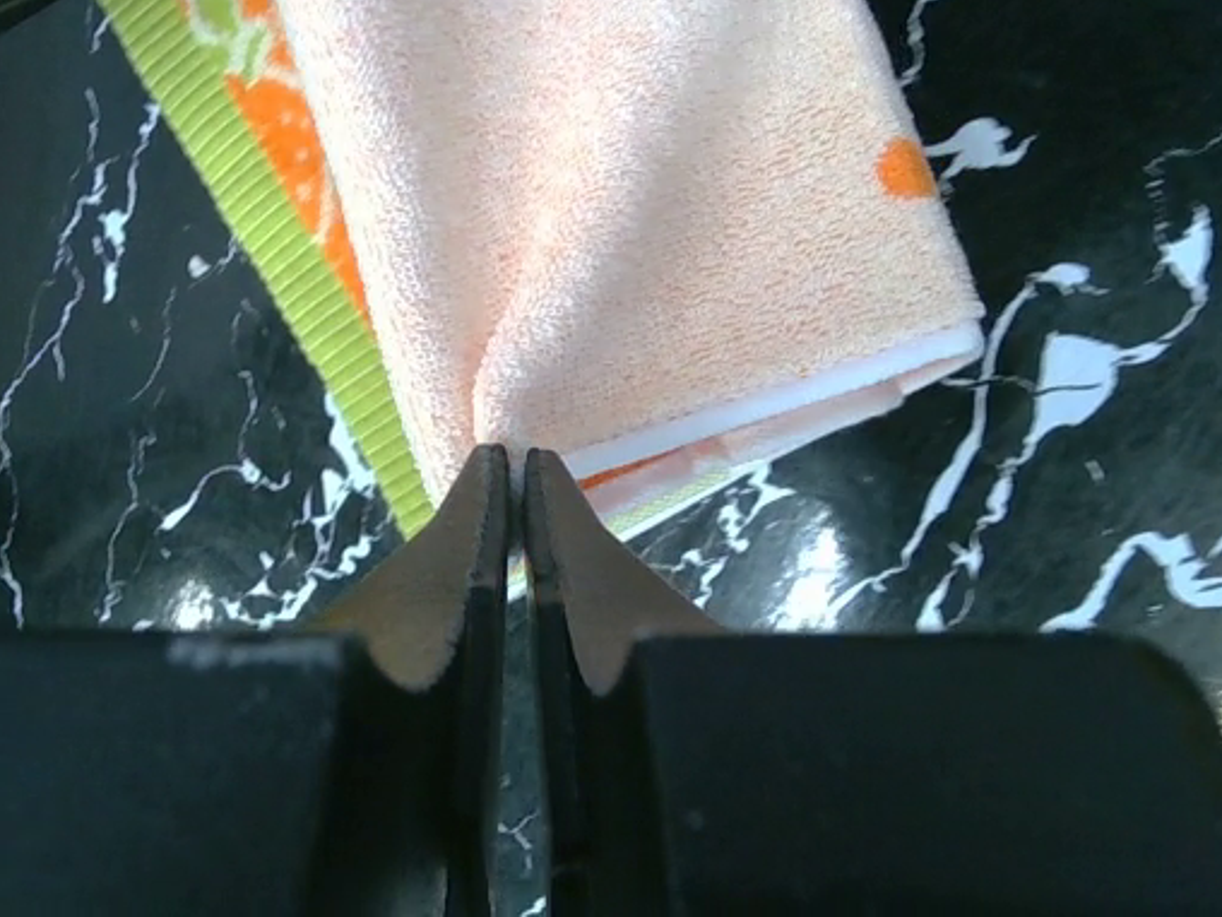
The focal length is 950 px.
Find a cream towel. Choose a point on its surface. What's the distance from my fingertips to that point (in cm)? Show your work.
Where the fingertips would meet: pixel (515, 472), depth ≈ 14.9 cm
Cream towel: pixel (648, 225), depth ≈ 15.9 cm
Ahead = object depth − fingertip depth = 15.9 − 14.9 = 1.0 cm
Right of the fingertips ≈ 2.2 cm
Down from the fingertips ≈ -4.0 cm
Distance = √(ahead² + right² + down²) = √(1.0² + 2.2² + (-4.0)²) = 4.7 cm
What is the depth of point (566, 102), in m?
0.164
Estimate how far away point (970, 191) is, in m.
0.181
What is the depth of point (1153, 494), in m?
0.177
